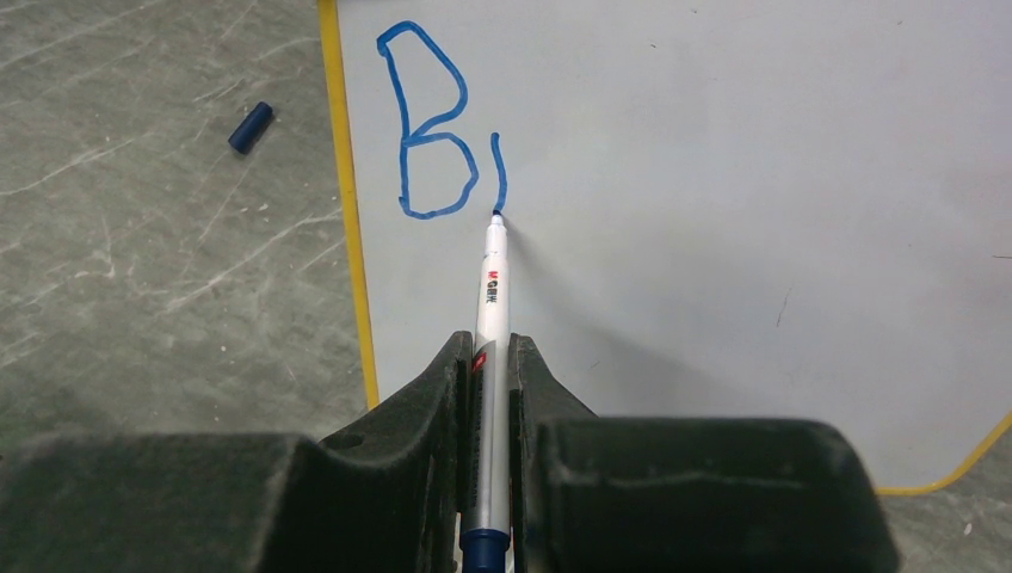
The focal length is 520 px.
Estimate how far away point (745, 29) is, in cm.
16.9
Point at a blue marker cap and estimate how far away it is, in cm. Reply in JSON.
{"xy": [254, 124], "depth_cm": 38.2}
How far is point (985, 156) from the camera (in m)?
0.196
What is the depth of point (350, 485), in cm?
4.7
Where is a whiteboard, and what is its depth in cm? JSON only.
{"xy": [750, 176], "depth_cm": 20.0}
